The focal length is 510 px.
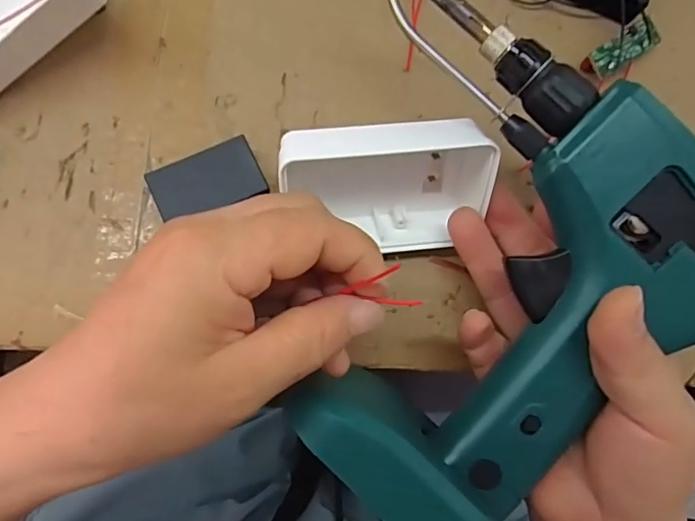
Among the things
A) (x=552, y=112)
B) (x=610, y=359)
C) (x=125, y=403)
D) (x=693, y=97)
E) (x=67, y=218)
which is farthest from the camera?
(x=693, y=97)

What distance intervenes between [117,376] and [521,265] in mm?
146

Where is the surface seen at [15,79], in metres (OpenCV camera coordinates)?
(-0.157, -0.086, 0.238)

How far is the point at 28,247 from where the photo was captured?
9.15 inches

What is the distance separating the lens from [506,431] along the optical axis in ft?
0.635

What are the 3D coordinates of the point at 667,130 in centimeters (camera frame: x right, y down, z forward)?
(11.3, -4.6, 18.3)

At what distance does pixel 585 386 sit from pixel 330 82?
18.1 cm

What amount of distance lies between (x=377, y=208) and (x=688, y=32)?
7.89 inches

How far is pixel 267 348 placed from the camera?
0.509 feet

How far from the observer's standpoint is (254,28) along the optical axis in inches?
10.22

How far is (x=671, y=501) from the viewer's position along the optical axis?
0.188 m

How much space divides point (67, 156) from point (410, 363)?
19.0 centimetres

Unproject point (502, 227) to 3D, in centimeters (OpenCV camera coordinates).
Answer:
(6.9, -1.5, 23.0)

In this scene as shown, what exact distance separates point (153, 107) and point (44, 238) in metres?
0.080

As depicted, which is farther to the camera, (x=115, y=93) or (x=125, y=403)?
(x=115, y=93)

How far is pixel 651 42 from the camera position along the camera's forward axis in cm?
27.2

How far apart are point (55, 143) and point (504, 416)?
0.764 ft

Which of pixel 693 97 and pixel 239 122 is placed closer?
pixel 239 122

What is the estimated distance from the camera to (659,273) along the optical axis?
0.185 m

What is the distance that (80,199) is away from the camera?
237mm

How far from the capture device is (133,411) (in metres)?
0.140

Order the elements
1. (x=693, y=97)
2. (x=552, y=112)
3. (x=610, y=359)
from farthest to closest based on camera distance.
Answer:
(x=693, y=97) → (x=552, y=112) → (x=610, y=359)

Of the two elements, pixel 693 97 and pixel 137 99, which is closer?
pixel 137 99
